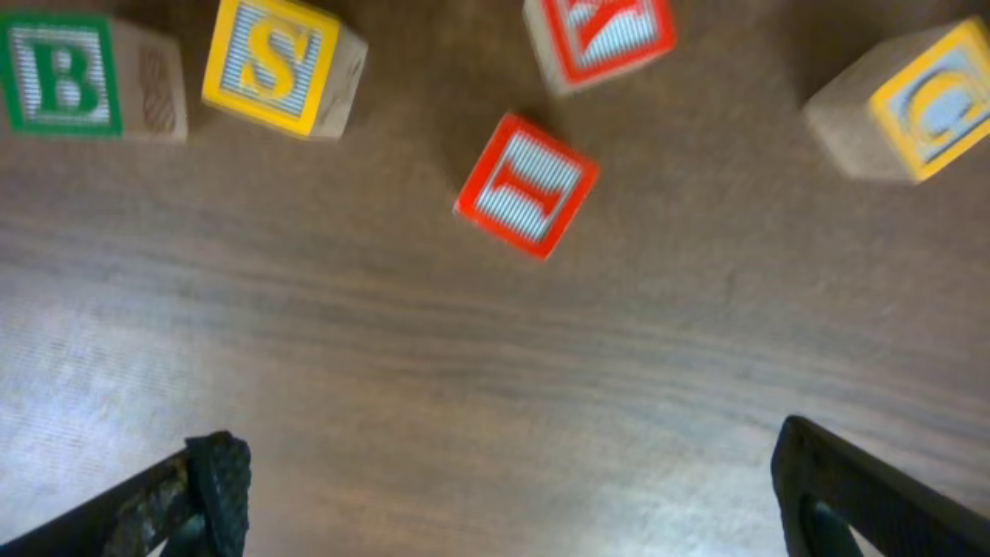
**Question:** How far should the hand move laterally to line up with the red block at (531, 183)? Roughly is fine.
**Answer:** Best guess: 10 mm right.

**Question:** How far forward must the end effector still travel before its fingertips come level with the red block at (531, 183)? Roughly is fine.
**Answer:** The red block at (531, 183) is 66 mm ahead.

